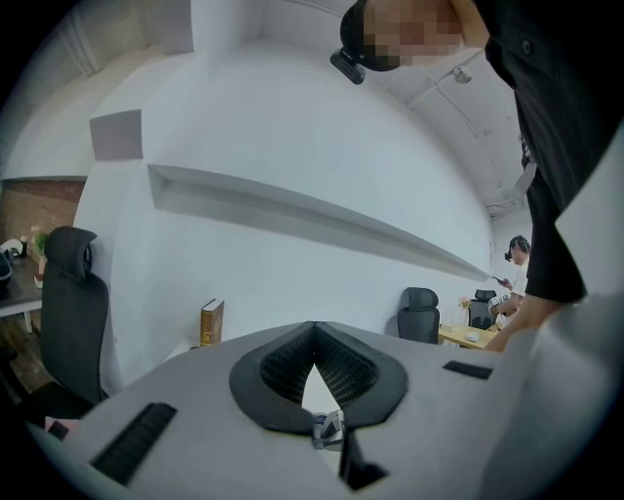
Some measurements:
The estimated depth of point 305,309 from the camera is 699 mm.
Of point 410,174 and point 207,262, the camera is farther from point 410,174.
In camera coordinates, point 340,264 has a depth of 770 mm.
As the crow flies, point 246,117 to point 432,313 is 1712 mm.
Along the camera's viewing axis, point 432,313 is 918 mm out.
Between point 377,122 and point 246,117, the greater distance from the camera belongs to point 377,122.
